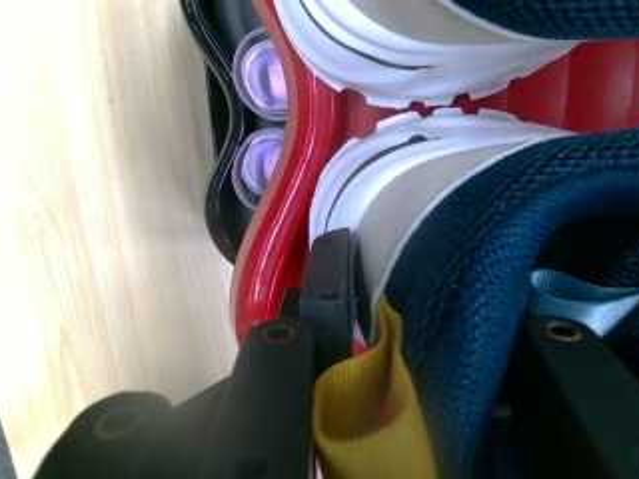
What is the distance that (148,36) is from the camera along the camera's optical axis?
0.404 meters

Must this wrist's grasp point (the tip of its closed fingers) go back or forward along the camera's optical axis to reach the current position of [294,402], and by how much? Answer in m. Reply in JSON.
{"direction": "back", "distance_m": 0.052}

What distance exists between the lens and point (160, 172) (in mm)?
434

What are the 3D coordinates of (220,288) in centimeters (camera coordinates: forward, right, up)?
(47.6, -10.5, -5.3)

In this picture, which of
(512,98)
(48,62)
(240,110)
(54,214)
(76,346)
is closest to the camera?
(512,98)

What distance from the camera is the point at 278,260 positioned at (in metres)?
0.161

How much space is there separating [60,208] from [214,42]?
0.736 ft

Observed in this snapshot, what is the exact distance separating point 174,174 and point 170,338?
17.4 centimetres

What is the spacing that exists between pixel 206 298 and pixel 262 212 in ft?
1.102

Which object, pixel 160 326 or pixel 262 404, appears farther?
pixel 160 326

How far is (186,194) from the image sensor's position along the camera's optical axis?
0.445 m

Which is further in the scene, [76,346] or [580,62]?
[76,346]

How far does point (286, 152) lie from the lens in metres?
0.154

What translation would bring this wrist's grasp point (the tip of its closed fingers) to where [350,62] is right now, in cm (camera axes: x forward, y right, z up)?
(0.6, -0.9, 5.7)

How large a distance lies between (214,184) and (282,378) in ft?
0.972

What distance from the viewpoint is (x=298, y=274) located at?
16.4 centimetres

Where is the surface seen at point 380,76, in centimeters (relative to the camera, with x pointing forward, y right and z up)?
(10.4, 1.5, 4.0)

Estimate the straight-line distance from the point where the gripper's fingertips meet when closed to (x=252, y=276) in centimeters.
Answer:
6.6

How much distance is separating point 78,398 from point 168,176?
0.249 m

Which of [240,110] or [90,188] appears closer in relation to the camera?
[240,110]

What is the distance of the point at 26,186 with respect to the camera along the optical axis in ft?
1.339

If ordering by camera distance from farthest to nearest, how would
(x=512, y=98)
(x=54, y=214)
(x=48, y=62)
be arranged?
(x=54, y=214)
(x=48, y=62)
(x=512, y=98)

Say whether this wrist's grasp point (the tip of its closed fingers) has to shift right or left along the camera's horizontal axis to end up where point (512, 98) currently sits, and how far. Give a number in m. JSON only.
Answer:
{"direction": "right", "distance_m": 0.040}

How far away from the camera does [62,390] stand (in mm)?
459

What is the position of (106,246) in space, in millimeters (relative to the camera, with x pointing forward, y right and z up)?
(438, -206, -7)

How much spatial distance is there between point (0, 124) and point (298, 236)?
14.42 inches

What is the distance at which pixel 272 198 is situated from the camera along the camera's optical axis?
0.159 m
